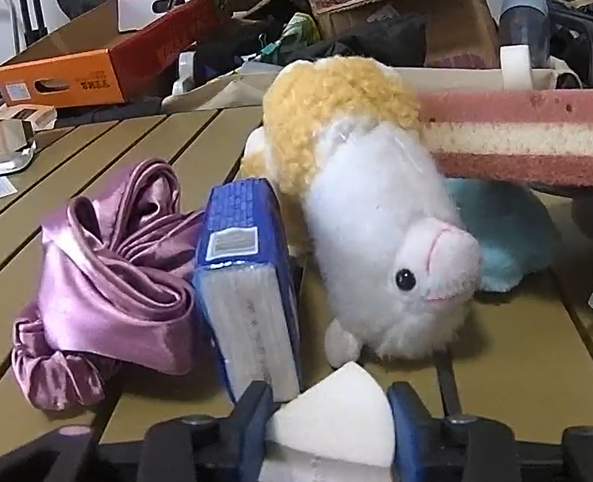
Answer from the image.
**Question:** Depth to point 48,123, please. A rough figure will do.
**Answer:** 23 inches.

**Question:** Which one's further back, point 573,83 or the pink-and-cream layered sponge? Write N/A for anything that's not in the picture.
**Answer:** Point 573,83.

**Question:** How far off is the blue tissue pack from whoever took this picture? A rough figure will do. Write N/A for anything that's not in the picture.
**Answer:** 7 inches.

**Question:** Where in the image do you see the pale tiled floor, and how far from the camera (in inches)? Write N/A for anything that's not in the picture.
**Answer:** N/A

